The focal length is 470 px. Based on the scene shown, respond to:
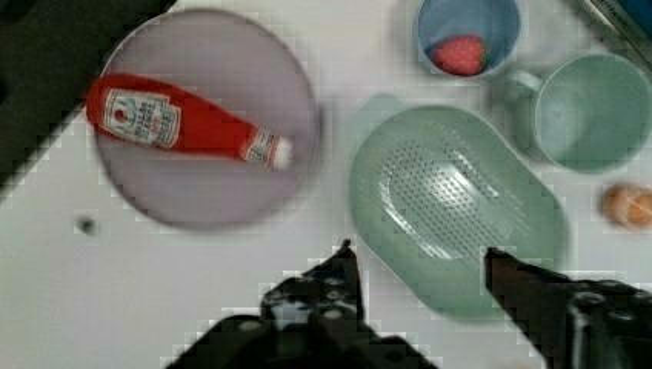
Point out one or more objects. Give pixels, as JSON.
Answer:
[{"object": "strawberry", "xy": [462, 53]}]

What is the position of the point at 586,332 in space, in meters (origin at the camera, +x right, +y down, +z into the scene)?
(0.062, 0.038, 0.117)

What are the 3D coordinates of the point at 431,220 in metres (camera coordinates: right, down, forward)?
(0.110, 0.046, 0.534)

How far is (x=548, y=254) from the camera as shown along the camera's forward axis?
1.671 feet

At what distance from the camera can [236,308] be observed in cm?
55.8

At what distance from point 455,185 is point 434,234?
0.198 ft

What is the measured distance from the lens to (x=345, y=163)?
22.31 inches

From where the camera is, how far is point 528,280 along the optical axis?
0.482 ft

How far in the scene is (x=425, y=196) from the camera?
0.535 metres

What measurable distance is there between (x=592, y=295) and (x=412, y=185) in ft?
1.359

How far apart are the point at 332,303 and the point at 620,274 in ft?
1.867

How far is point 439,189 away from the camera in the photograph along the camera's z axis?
1.755 feet

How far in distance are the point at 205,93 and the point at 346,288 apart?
46.8 cm

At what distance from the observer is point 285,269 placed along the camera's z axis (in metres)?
0.561

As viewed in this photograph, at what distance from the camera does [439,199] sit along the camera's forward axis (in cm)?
53.5
